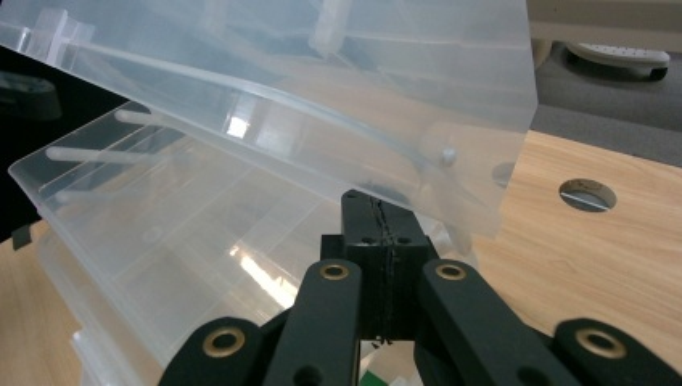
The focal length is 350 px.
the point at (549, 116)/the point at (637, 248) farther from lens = point at (549, 116)
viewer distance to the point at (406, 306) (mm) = 82
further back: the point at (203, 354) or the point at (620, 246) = point at (620, 246)
